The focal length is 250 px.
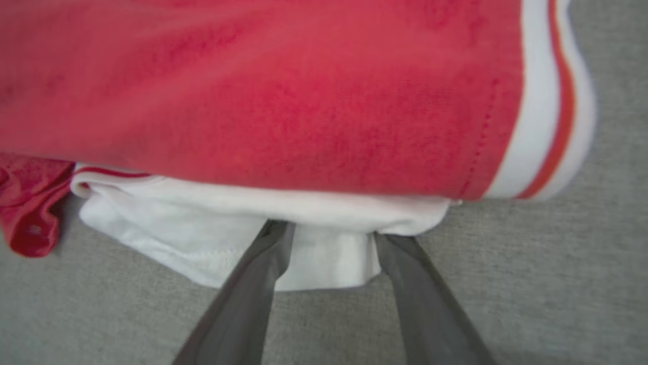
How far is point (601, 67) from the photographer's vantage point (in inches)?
3.18
